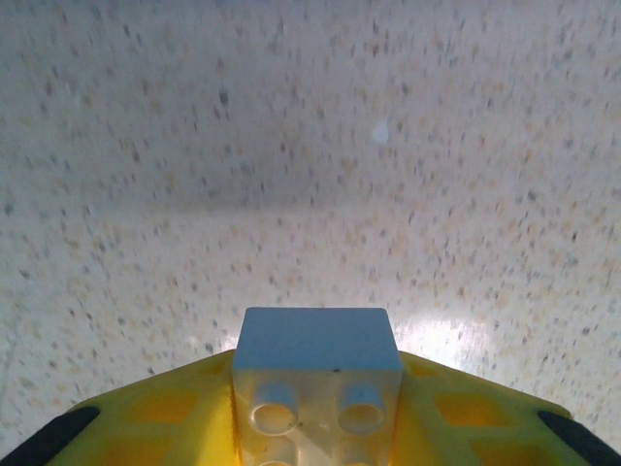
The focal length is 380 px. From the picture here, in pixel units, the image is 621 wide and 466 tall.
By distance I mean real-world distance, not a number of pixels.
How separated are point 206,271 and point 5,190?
0.08 m

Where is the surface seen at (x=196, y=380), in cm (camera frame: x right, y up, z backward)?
(-2.2, -2.9, -7.3)

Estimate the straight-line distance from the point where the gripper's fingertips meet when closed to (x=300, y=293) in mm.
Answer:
71

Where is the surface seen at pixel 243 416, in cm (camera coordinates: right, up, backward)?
(-1.4, -3.7, -7.6)

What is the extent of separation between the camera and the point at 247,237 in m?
0.16

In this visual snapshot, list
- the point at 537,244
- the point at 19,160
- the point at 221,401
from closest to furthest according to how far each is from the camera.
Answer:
1. the point at 221,401
2. the point at 19,160
3. the point at 537,244

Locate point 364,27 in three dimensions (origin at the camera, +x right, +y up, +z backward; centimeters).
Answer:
(2.1, 7.9, -14.4)

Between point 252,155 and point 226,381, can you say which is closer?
point 226,381

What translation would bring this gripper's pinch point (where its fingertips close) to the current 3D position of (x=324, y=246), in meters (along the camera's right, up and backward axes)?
(0.005, 0.028, -0.067)

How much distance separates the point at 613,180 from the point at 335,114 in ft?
0.42

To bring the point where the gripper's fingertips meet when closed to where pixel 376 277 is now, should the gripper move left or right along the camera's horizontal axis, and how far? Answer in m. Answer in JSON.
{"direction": "right", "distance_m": 0.028}

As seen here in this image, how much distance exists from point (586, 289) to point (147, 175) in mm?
202

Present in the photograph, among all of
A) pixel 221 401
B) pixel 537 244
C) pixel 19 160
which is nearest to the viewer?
pixel 221 401

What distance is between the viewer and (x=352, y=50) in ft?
0.48

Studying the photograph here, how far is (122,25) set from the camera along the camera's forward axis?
137 millimetres

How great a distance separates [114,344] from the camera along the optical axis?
16.1cm

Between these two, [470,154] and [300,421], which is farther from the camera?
[470,154]

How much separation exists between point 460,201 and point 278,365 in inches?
4.70

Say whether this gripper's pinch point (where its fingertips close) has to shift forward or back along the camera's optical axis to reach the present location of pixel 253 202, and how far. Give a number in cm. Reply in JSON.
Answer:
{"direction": "forward", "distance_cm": 6.1}

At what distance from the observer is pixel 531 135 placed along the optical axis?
0.16 meters

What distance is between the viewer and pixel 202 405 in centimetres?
6.4

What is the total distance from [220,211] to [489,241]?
0.383 feet

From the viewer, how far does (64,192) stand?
0.15 metres

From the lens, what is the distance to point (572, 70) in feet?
0.51

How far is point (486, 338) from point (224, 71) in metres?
0.16

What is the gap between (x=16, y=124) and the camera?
141 millimetres

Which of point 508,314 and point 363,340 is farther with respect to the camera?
point 508,314
